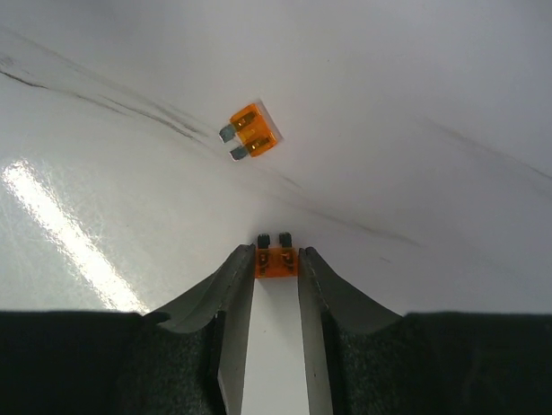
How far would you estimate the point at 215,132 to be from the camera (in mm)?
144

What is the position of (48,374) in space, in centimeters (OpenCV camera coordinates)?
(-1.9, 1.4, 3.0)

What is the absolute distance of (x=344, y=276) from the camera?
15.5cm

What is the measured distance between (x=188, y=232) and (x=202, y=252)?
11 millimetres

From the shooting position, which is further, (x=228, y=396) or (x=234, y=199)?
(x=234, y=199)

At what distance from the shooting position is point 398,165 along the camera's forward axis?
146 mm

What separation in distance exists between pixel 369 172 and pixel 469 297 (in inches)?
2.93

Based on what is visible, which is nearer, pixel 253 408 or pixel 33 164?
pixel 33 164

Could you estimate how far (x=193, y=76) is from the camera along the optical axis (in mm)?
140

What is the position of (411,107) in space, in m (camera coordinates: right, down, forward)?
(0.055, -0.041, 0.142)

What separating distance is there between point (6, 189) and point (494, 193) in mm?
206

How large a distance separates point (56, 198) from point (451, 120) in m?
0.167

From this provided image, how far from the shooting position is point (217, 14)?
136 millimetres

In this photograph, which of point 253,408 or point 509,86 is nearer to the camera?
point 509,86

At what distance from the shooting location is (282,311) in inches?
6.20

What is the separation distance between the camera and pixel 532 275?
0.155 meters

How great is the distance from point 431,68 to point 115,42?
0.125 meters

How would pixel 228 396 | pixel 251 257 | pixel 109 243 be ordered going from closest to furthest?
1. pixel 228 396
2. pixel 251 257
3. pixel 109 243

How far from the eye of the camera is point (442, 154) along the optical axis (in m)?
0.145

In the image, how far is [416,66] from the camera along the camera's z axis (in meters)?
0.139

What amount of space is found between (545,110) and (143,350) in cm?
17.2

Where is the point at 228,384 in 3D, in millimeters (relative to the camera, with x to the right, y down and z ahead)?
(-10, 38, 75)

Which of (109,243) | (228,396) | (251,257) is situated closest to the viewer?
(228,396)
